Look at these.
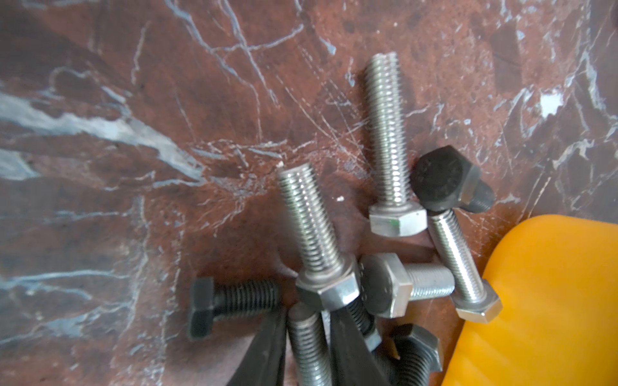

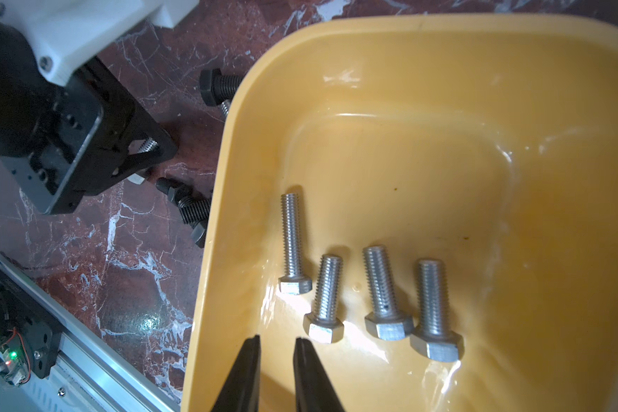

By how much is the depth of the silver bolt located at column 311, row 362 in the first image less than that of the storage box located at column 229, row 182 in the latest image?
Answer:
39 millimeters
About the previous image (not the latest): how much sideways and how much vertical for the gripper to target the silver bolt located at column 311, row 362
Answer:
right 1 millimeter, down 10 millimeters
